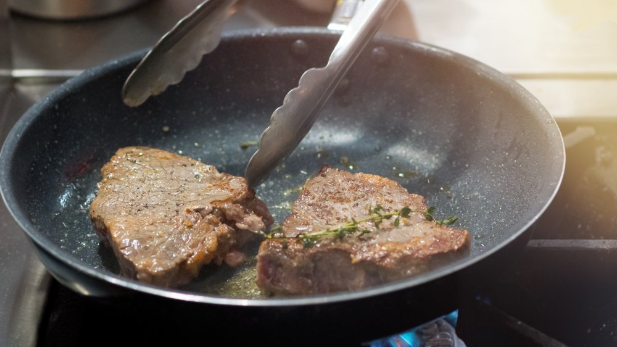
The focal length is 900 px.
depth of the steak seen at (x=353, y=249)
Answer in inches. The depth is 18.4 inches.
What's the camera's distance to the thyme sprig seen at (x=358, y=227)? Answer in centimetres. Somewhere near 48.0 centimetres.
